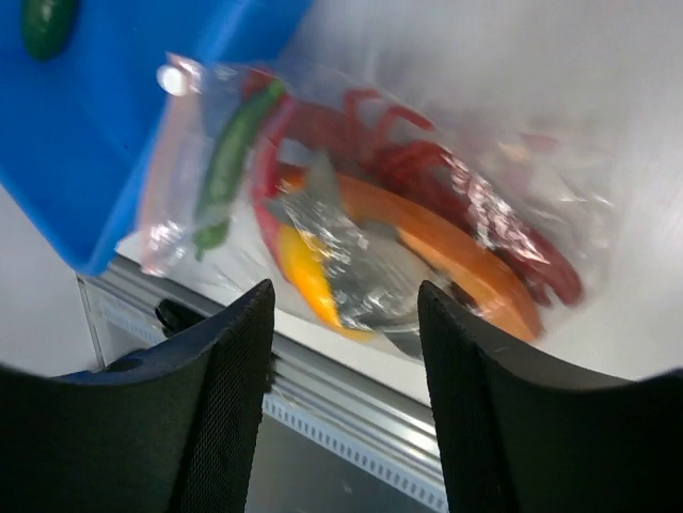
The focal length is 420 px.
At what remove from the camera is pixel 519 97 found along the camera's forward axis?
302 mm

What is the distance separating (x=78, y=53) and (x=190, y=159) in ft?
1.127

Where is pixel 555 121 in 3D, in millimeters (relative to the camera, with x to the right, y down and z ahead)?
(158, -90, 296)

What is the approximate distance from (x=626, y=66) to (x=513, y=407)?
0.968 ft

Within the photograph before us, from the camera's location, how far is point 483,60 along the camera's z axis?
0.304 meters

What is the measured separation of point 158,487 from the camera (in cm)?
6.5

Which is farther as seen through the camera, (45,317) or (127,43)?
(45,317)

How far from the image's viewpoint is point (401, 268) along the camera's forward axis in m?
0.267

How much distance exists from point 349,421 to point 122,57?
495mm

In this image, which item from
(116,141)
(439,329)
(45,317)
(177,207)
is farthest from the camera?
(45,317)

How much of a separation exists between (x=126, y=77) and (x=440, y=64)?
35.2cm

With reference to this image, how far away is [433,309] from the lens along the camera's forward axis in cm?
11.9

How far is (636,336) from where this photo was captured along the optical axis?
0.320 metres

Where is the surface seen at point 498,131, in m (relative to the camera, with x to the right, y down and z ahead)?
(0.125, -0.088, 0.317)

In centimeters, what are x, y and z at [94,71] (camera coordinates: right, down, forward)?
(-28.2, -20.6, 49.3)

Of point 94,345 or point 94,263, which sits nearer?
point 94,263

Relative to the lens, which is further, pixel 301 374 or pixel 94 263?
pixel 301 374

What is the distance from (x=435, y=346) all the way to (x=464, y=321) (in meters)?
0.017

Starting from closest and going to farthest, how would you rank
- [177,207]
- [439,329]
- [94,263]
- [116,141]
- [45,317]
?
[439,329], [177,207], [94,263], [116,141], [45,317]

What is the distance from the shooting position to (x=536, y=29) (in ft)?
0.926

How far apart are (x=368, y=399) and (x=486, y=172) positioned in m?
0.292

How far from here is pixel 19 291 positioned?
63.2 cm

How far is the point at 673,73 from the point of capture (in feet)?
0.841
